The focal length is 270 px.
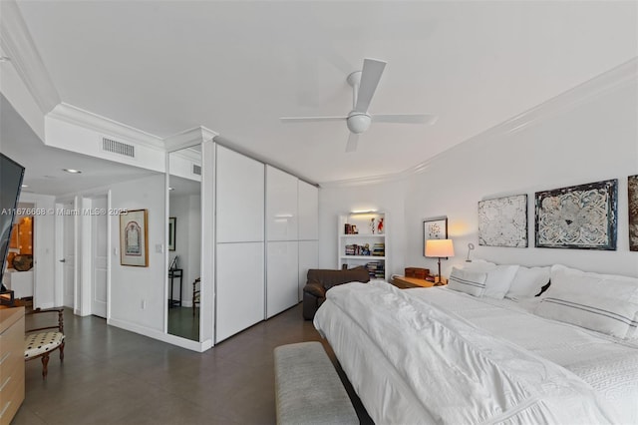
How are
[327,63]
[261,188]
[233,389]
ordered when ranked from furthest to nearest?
[261,188], [233,389], [327,63]

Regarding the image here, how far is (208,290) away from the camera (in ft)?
10.7

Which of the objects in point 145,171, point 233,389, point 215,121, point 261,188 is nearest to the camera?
point 233,389

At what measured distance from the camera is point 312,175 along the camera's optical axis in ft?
18.2

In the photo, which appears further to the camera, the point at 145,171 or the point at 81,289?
the point at 81,289

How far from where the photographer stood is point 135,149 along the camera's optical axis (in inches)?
128

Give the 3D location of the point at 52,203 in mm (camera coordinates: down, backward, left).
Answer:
(-187, -5359, 5267)

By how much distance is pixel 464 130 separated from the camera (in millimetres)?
3359

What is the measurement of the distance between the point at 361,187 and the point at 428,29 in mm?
4462

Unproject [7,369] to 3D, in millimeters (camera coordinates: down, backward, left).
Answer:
(1135, -1962, 2252)

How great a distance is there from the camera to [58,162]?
3025 millimetres

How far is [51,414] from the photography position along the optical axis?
213cm

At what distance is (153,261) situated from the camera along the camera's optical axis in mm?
3705

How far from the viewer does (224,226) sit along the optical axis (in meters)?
3.50

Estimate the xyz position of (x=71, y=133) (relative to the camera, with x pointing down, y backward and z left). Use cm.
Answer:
(-77, -265, 242)

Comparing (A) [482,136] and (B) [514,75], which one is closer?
(B) [514,75]

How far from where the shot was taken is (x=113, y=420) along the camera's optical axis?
81.0 inches

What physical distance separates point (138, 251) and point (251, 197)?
178 centimetres

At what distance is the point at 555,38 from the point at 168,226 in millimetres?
4210

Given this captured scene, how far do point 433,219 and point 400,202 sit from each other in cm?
113

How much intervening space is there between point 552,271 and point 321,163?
3327 millimetres

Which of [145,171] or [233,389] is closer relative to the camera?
[233,389]

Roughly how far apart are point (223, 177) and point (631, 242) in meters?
3.96
